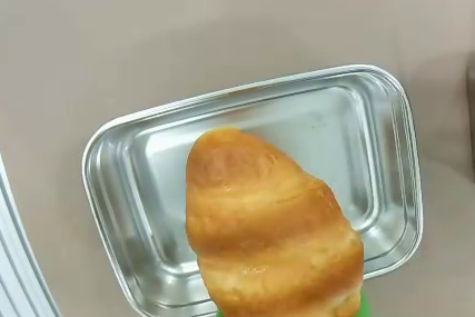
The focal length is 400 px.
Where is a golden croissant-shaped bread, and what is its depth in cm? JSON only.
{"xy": [274, 243], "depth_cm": 10.8}
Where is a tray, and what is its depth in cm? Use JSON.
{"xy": [340, 120], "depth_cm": 26.7}
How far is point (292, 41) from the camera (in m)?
0.251
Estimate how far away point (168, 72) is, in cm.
24.5
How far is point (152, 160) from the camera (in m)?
0.253
